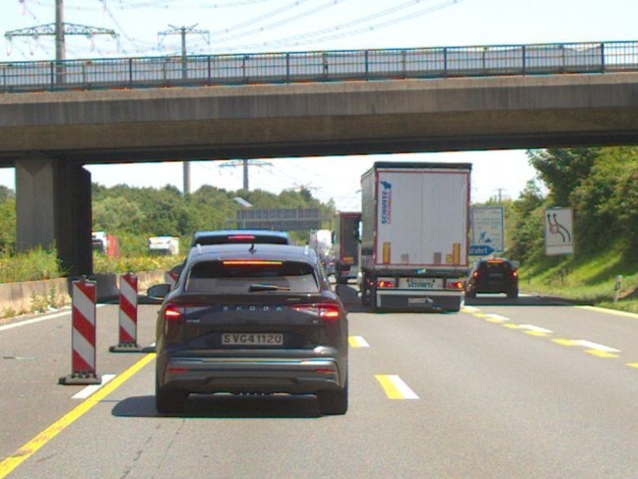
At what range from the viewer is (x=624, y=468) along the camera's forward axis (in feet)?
68.2

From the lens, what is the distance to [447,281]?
253ft

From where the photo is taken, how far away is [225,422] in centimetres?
2570

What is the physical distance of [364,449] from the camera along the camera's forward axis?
2237 centimetres

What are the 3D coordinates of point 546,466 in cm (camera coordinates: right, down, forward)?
(163, 162, 2074)

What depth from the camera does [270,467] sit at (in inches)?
802

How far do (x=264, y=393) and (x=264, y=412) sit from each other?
36cm

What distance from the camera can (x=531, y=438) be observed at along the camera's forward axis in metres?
24.0

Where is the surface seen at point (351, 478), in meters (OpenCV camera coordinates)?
(0.22, 1.60, 19.52)

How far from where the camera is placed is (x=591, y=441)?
77.7ft

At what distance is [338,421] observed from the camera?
25.9 metres

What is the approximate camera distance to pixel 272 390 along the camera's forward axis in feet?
86.8

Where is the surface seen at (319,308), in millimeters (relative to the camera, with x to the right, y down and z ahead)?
(7, 622, 26300)
